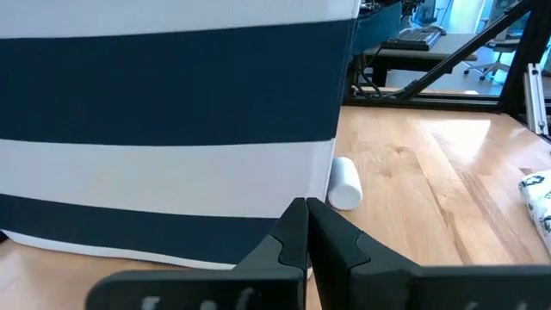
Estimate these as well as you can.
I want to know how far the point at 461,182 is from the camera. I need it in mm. I'd say 390 mm.
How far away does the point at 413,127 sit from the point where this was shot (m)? Approximately 0.558 m.
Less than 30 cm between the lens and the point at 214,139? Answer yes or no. Yes.
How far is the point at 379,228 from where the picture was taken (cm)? Around 31.9 cm.
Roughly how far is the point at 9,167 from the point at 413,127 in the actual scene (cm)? roughly 59.4 cm
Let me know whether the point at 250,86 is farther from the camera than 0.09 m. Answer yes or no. Yes.
